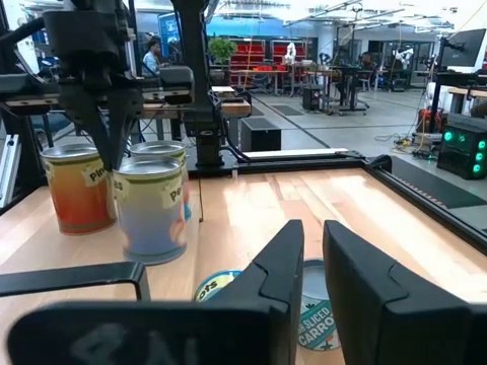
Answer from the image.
<question>How far forward along the approach axis does the can at (77, 175) sit relative to the gripper's fingertips? I need it in cm.</question>
<answer>26.4 cm</answer>
<question>Quick one: lateral offset from the jaws to the can at (77, 175)? I need it in cm.</question>
<answer>25.5 cm left</answer>
